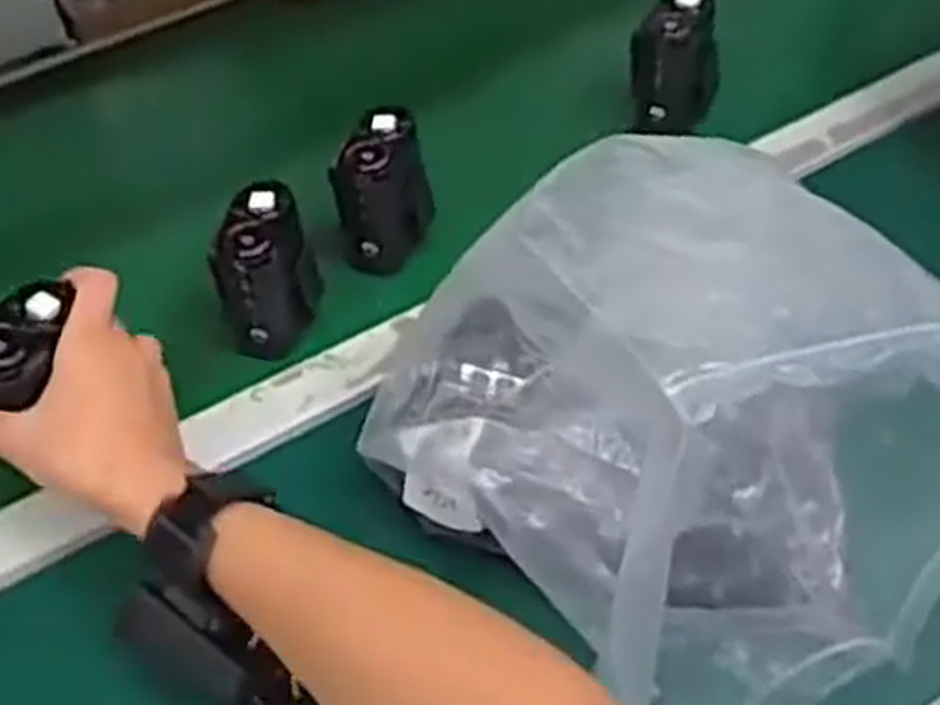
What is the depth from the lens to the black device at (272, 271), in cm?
69.0
